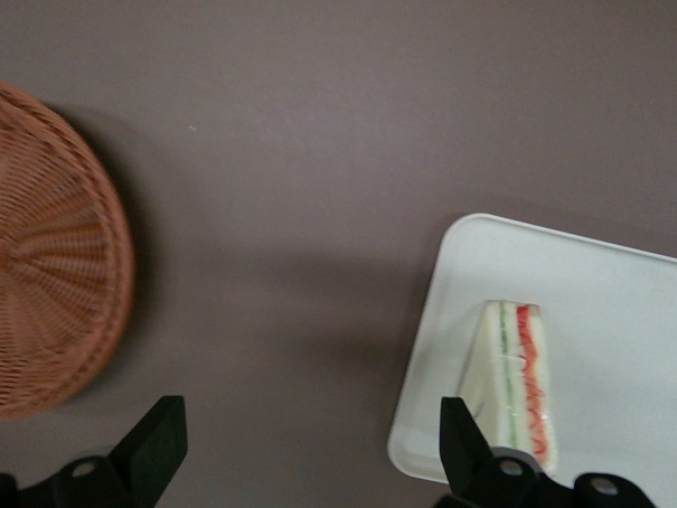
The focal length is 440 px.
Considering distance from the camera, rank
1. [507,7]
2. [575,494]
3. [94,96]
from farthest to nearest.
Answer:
1. [94,96]
2. [507,7]
3. [575,494]

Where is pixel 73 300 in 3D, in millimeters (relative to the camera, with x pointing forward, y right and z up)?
(403, -244, -43)

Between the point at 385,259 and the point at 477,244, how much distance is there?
0.276 feet

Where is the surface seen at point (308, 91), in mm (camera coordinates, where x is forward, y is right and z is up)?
(381, -26, 142)

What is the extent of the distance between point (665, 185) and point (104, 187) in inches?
18.77

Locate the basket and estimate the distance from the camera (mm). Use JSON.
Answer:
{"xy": [44, 259], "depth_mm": 398}

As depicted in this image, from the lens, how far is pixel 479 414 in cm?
35.5

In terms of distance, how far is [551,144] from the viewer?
0.38 meters

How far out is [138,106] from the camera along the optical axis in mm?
389

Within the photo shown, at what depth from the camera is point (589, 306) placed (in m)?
0.40

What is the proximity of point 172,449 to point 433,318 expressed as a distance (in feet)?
0.99

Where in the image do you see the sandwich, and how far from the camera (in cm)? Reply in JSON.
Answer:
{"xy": [513, 374], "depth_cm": 34.0}

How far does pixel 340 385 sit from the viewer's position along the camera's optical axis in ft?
1.38

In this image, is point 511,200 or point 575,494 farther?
point 511,200

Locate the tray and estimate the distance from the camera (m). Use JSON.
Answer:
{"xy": [614, 326], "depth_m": 0.398}

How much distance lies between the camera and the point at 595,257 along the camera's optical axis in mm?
390

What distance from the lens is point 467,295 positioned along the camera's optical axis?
15.74 inches

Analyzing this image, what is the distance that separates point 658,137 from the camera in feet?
1.23

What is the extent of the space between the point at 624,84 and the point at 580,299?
0.19 meters
